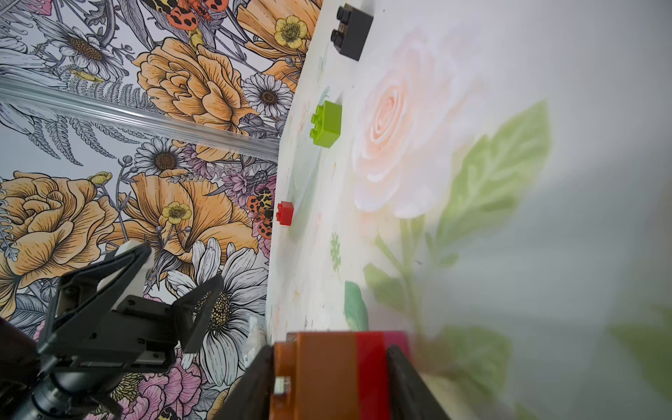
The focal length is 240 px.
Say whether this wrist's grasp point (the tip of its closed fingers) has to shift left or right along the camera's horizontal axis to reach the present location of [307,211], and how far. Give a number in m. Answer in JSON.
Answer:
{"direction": "left", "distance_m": 0.031}

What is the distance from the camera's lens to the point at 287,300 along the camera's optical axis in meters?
0.37

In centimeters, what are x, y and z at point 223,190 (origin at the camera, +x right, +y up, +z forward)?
(-30.5, 7.6, 67.2)

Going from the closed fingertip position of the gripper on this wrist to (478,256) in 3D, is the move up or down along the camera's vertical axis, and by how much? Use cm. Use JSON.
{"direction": "up", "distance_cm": 3.8}

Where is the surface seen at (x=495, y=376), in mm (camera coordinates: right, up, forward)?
(54, -48, 77)

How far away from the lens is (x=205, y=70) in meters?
0.50

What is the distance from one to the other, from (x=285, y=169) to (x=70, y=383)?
44.0 cm

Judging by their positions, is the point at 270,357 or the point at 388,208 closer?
the point at 270,357

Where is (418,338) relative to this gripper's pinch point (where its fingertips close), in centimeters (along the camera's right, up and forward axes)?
(4.1, -0.1, 1.5)

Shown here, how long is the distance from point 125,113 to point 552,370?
0.84m

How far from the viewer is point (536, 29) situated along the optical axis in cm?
7.7

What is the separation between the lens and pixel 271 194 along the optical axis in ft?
2.37

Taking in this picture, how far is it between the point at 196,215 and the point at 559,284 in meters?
0.71

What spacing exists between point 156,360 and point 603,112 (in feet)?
1.13

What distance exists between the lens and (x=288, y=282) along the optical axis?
386 mm

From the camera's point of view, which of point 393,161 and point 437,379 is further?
point 393,161

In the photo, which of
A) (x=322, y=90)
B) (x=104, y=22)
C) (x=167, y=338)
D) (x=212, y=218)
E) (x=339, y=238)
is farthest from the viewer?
(x=212, y=218)

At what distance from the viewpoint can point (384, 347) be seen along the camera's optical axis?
0.279 feet

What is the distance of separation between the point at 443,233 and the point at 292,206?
0.33m

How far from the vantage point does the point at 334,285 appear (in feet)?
0.69

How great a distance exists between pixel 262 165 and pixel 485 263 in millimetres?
717

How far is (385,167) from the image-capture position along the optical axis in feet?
0.50

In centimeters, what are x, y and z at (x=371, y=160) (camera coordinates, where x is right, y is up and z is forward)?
(3.1, 4.0, 17.1)

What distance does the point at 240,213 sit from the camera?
677 mm

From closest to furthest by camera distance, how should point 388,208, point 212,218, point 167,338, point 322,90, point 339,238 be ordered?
1. point 388,208
2. point 339,238
3. point 167,338
4. point 322,90
5. point 212,218

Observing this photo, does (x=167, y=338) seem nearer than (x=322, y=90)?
Yes

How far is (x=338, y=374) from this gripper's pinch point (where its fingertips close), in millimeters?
20
